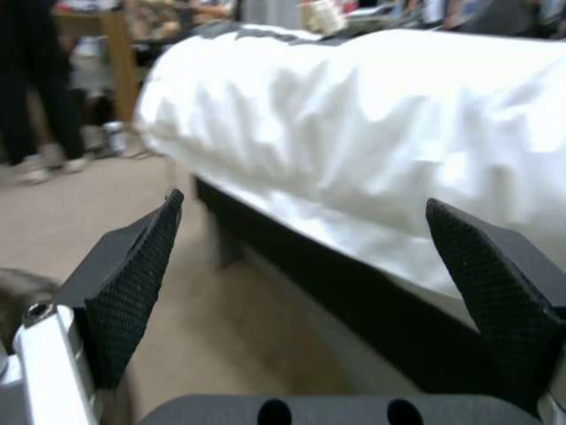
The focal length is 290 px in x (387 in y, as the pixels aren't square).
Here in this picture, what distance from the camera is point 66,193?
1.52m

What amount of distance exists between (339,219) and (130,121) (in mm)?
2344

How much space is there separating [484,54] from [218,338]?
28.50 inches

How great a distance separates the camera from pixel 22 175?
1.60 meters

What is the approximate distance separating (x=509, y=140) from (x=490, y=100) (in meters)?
0.04

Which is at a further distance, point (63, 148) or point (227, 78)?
point (63, 148)

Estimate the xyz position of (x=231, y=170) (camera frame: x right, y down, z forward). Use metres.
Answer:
(-0.094, -0.056, 0.514)

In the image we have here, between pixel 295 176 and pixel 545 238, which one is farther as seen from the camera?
pixel 295 176

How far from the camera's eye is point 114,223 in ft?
4.15

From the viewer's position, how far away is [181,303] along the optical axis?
2.878ft

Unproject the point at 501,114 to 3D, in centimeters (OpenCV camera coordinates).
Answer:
(18.3, -6.1, 23.9)

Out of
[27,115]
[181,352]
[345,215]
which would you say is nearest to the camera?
[345,215]

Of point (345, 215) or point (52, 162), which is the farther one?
point (52, 162)

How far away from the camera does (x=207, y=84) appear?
1.805ft

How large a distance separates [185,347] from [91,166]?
5.035 ft

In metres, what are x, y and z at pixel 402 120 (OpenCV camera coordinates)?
(0.124, -0.071, 0.297)

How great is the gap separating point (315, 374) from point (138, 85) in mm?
2240

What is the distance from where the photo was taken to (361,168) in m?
0.33

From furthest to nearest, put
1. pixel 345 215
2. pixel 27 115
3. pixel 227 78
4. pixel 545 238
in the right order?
pixel 27 115 > pixel 227 78 > pixel 345 215 > pixel 545 238

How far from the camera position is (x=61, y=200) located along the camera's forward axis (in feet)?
4.79

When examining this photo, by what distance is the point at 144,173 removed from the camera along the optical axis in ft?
5.62

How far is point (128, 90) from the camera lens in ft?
7.19

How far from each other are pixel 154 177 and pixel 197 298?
3.193 feet
